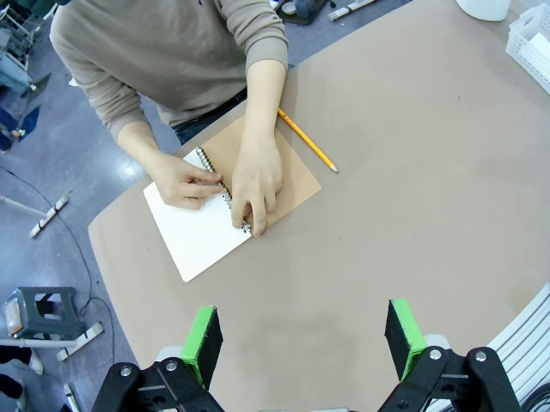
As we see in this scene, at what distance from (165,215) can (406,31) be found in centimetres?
61.2

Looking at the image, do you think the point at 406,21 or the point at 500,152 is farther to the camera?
the point at 406,21

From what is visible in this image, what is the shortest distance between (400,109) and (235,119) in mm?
303

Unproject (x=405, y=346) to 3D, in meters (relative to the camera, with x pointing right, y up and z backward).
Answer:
(0.048, -0.049, -0.099)

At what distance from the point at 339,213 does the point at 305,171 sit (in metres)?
0.091

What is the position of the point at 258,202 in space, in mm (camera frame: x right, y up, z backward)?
(-23, 12, -456)

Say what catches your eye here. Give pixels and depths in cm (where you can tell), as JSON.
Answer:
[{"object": "yellow pencil", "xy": [307, 139], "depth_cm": 50.6}, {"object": "open notebook", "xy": [224, 202]}]

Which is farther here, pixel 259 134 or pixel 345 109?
pixel 345 109

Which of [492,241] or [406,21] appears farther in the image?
[406,21]

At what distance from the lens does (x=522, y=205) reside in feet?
1.285

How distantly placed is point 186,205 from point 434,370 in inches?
18.92

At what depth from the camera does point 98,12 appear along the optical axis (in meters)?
0.412

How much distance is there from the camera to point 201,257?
1.671 ft

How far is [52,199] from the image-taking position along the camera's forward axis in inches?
74.38

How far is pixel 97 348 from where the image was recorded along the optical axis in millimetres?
1488

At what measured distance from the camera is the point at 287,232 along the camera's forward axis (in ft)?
1.591

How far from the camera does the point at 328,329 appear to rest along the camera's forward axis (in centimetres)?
42.8

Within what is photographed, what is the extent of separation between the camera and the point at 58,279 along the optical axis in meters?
1.688
